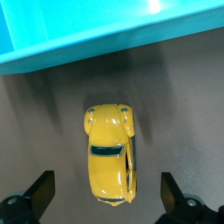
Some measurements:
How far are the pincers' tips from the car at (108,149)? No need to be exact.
~3 cm.
